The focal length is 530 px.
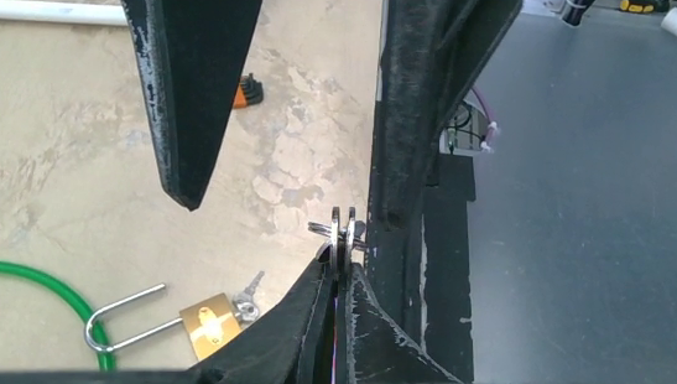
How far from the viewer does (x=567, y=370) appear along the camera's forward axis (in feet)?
1.66

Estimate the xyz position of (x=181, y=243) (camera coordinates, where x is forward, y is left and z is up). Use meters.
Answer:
(0.564, 0.163, -0.053)

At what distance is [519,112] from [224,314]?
1.484 feet

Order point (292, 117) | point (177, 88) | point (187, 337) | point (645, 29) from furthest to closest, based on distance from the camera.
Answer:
1. point (645, 29)
2. point (292, 117)
3. point (187, 337)
4. point (177, 88)

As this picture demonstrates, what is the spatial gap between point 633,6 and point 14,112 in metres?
0.91

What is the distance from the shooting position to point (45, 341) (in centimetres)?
49.9

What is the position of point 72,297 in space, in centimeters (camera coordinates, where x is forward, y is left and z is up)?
(51.7, 25.2, -10.0)

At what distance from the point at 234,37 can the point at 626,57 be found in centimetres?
80.4

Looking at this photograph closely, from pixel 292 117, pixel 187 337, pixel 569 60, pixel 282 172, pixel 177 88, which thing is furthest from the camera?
pixel 569 60

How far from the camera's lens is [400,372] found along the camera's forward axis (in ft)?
0.24

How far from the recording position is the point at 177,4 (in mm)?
118

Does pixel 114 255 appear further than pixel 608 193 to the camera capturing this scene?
No

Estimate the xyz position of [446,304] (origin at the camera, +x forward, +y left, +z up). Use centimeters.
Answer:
(53.6, -11.0, -11.3)

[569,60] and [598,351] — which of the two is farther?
[569,60]

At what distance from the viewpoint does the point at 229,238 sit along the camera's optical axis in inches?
22.46

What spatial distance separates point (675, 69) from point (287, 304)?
34.09 inches

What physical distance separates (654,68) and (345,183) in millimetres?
518

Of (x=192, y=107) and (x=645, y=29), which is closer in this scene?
(x=192, y=107)

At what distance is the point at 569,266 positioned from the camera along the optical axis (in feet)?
1.87

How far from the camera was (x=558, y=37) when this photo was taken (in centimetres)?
79.0

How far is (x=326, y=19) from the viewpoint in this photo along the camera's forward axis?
781 mm

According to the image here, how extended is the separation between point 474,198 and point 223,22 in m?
0.51

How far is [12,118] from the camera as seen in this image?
2.099 feet
